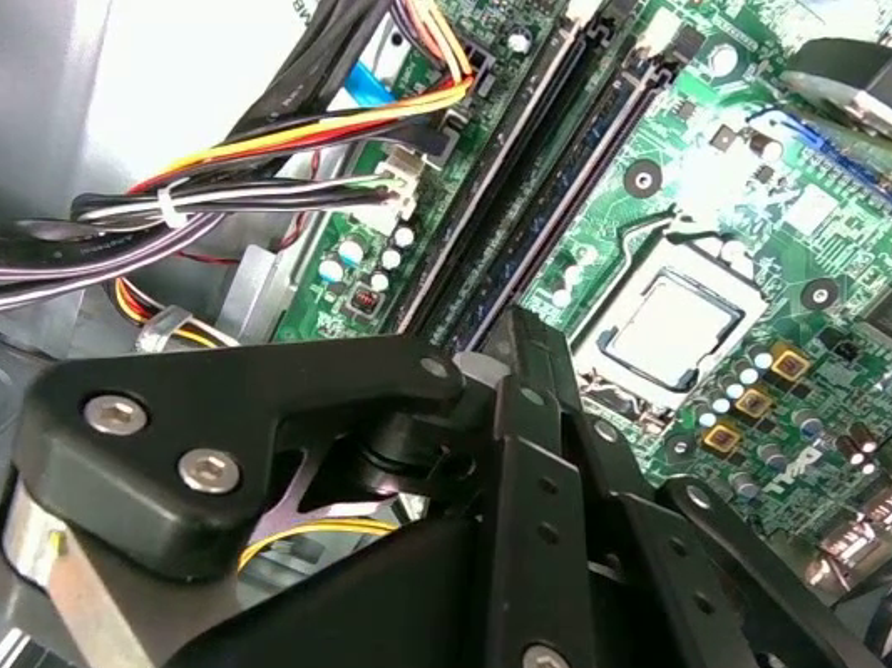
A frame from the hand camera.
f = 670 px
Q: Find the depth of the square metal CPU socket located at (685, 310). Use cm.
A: 22.5 cm
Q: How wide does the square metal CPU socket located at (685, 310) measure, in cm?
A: 5.5 cm
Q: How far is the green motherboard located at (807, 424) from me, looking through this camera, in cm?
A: 24.4 cm
